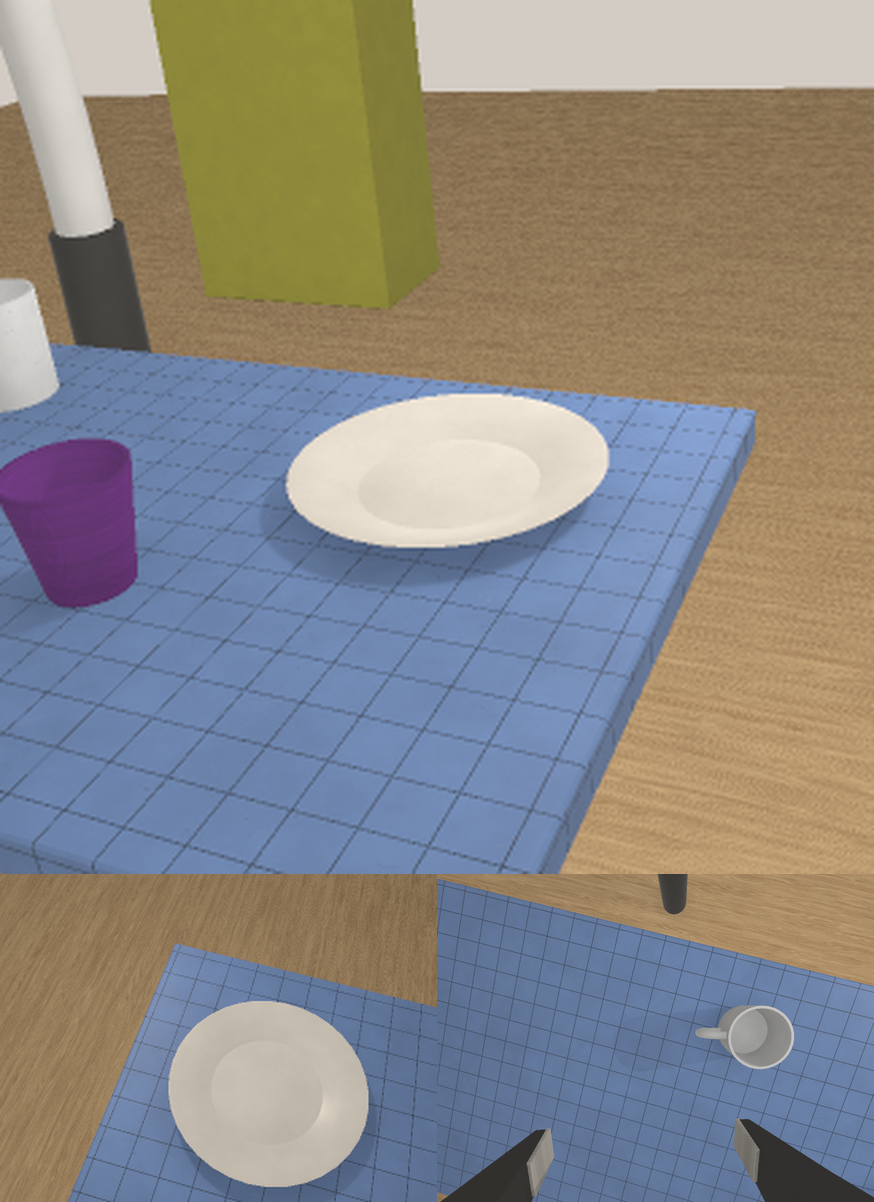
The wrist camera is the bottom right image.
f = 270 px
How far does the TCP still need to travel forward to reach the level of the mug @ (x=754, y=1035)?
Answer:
Looks like 25.9 cm.
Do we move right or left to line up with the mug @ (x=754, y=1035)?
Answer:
Right, no doubt.
